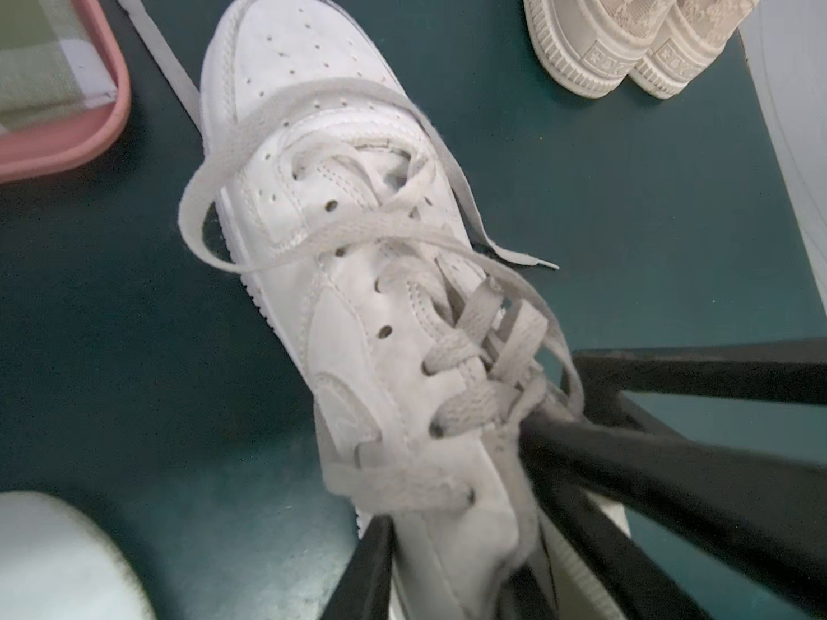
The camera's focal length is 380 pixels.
Query: Looking at this wrist camera image, in which direction, left or right, would the shoe at 330,173 have to be shifted to sit in line with the gripper?
Result: right
Query: In the photo, does the pink tray at 50,148 sit to the right or to the left of the fingertips?
Result: left
Query: In the photo, which way is away from the pink tray at 50,148 for the gripper, vertically speaking?
Result: down
